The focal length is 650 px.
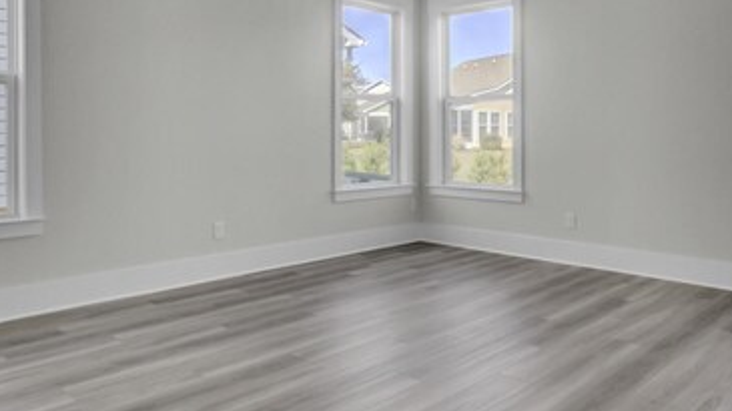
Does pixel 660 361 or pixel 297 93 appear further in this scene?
pixel 297 93

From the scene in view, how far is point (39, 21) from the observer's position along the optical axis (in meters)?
3.69

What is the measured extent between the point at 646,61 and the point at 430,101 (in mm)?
2047

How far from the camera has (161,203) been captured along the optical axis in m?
4.37

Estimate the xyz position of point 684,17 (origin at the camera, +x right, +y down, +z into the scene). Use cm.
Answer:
(224, -132, 444)

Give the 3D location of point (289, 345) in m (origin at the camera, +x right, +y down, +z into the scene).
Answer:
(-0.37, 0.68, 3.27)

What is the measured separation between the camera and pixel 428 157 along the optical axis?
243 inches

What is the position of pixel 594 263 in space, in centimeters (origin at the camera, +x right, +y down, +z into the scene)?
(177, 44, 507)

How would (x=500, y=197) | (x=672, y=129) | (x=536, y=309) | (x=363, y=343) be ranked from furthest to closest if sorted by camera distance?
(x=500, y=197)
(x=672, y=129)
(x=536, y=309)
(x=363, y=343)

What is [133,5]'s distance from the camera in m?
4.09

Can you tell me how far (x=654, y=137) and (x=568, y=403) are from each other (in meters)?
2.78

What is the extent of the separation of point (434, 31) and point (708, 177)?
273 cm

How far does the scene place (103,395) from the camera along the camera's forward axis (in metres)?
2.69

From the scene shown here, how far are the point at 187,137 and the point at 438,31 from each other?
2683 mm

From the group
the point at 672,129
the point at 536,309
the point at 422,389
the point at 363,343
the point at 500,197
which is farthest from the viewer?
the point at 500,197

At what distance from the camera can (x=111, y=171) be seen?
13.5 ft

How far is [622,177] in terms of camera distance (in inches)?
192

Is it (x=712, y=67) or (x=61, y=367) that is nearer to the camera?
(x=61, y=367)

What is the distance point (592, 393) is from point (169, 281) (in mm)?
2851

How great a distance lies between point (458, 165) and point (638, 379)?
11.3 ft

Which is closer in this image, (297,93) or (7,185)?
(7,185)

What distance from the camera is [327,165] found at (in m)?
5.44

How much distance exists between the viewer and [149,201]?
431 centimetres
